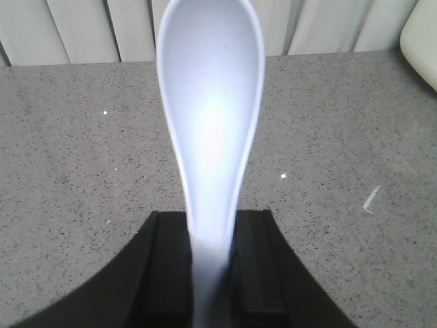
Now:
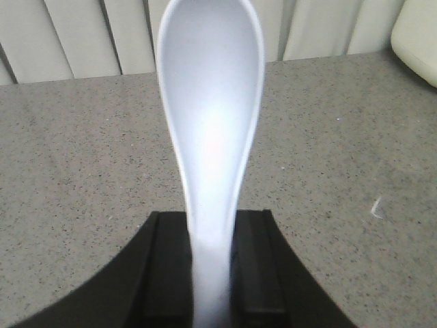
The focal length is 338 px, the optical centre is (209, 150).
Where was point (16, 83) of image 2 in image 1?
[9, 65]
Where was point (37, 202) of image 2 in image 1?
[33, 202]
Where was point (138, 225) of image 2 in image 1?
[136, 231]
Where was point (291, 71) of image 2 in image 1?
[297, 67]
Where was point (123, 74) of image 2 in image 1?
[122, 62]
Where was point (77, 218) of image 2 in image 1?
[75, 221]
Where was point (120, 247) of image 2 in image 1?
[118, 253]
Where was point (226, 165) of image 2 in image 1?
moved
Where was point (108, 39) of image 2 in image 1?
[107, 25]
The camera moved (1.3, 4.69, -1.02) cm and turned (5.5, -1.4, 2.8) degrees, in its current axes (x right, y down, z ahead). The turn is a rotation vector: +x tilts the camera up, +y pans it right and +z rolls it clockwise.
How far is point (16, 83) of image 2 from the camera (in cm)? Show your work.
Same point in image 1: (9, 65)
Lens distortion: small
With the camera's turn undone = (9, 65) rotated by (-5.5, 1.4, -2.8) degrees = (20, 109)
Parallax in y = 109 - 83 = 26 px
Pixels from centre = 109 - 150 = -41 px
Depth = (focal length * move down - pixels from centre * move ahead) / parallax = (338 * 4.69 - (-41) * (-1.02)) / 26 = (1585.22 - 41.82) / 26 = 1543.4 / 26 = 59.4 cm
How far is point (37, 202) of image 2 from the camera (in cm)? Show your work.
Same point in image 1: (33, 202)
Lens distortion: small
With the camera's turn undone = (33, 202) rotated by (-5.5, 1.4, -2.8) degrees = (43, 243)
Parallax in y = 243 - 202 = 41 px
Pixels from centre = 243 - 150 = 93 px
Depth = (focal length * move down - pixels from centre * move ahead) / parallax = (338 * 4.69 - 93 * (-1.02)) / 41 = (1585.22 - (-94.86)) / 41 = 1680.08 / 41 = 41.0 cm
